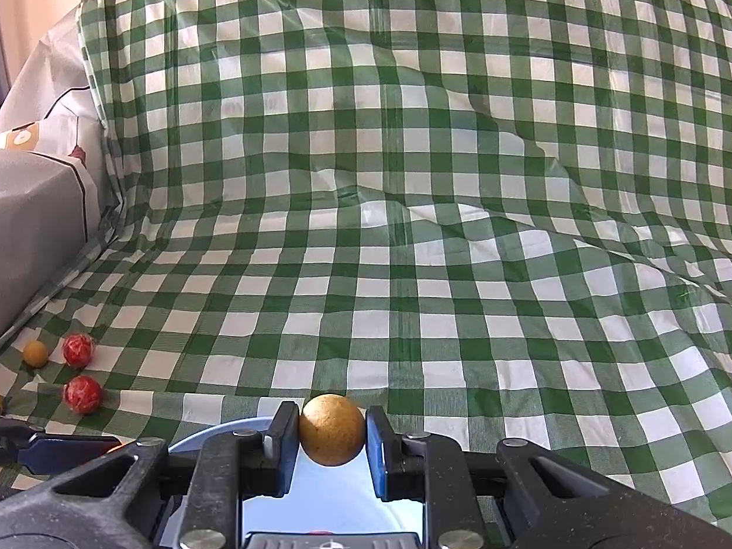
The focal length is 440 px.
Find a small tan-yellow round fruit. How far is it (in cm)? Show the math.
Pixel: (332, 428)
Edges: (332, 393), (332, 466)
Span in pixels = 466 - 393 = 73 px
Physical span ~ 2.2 cm
Depth = focal length * physical span / span in pixels = 440 * 2.2 / 73 = 13.3 cm
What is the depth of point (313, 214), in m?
0.531
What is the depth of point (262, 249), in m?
0.513
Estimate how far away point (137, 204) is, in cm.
57.9
